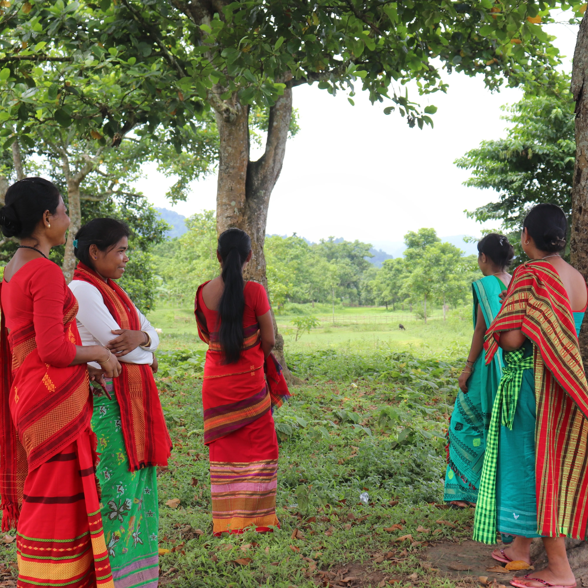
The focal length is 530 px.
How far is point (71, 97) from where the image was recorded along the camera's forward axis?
5902mm

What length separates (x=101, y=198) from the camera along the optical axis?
12.5 m

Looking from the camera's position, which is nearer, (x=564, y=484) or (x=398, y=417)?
(x=564, y=484)

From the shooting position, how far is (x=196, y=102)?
5.77 meters

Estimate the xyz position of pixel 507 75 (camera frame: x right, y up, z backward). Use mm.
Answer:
(2839, 2897, -6980)

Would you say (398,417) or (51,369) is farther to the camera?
(398,417)

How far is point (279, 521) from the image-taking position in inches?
145

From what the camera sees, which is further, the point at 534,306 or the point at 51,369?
the point at 534,306

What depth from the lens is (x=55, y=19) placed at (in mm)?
5027

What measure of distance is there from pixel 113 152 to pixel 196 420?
8.19 m

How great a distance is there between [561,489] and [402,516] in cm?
121

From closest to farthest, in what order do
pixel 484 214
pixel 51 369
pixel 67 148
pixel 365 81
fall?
pixel 51 369
pixel 365 81
pixel 67 148
pixel 484 214

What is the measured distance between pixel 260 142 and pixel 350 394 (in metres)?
7.76

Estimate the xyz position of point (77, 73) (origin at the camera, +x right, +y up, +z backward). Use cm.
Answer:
(-227, 231, -551)

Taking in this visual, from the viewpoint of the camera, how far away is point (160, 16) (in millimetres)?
5633

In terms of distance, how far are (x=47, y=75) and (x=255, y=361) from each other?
4.96 m

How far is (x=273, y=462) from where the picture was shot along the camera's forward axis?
12.1ft

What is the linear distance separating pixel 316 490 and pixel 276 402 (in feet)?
2.59

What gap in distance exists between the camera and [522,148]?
46.9 feet

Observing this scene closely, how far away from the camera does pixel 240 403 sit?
3.67 meters

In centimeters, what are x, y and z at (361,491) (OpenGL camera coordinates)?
(53, -157, -416)

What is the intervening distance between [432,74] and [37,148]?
32.5 ft

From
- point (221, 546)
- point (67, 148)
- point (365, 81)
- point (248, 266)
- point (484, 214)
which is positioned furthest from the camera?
point (484, 214)
